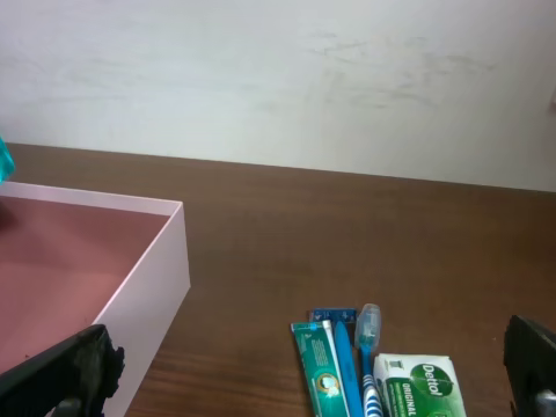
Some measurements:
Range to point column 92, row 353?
8.5 cm

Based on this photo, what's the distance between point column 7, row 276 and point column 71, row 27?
39.3 cm

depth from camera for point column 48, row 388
7.2 cm

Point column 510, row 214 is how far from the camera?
53.2 cm

